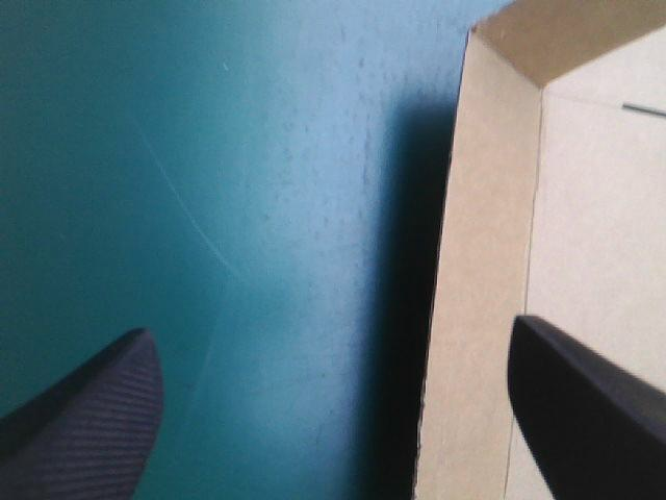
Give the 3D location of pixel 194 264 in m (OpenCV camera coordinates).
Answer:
(-0.073, 0.022, 0.280)

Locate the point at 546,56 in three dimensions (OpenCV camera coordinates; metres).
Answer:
(0.125, -0.096, 0.297)

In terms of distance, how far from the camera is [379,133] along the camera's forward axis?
310mm

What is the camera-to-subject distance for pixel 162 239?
27.8 cm

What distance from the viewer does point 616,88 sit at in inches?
13.68

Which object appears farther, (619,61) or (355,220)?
(619,61)

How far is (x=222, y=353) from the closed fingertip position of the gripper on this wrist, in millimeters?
173

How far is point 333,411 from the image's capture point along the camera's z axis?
0.942 feet

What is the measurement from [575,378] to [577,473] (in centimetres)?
1.7

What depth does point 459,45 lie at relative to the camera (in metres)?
0.328

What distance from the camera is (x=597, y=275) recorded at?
330 mm

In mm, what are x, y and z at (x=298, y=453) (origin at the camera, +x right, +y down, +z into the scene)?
(-17, 125, 282)

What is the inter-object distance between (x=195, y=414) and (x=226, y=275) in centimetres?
7.4

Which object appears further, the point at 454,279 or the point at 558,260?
the point at 558,260

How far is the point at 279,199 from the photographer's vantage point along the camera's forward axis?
293 mm

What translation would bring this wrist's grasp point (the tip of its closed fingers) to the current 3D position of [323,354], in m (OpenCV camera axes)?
(-0.005, 0.042, 0.169)

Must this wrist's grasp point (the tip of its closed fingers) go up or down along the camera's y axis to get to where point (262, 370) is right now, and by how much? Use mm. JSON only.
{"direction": "down", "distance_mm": 48}

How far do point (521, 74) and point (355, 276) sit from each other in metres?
0.158

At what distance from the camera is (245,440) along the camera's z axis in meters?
0.276

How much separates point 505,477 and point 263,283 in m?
0.184

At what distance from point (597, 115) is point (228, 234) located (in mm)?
252

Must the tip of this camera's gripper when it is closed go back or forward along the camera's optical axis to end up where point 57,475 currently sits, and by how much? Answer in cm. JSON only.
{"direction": "back", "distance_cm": 4.2}

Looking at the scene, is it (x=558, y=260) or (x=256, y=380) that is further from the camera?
(x=558, y=260)

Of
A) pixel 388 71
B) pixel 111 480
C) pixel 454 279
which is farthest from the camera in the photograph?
pixel 388 71

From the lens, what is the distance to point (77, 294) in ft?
0.875

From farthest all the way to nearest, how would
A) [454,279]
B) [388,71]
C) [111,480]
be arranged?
[388,71] → [454,279] → [111,480]
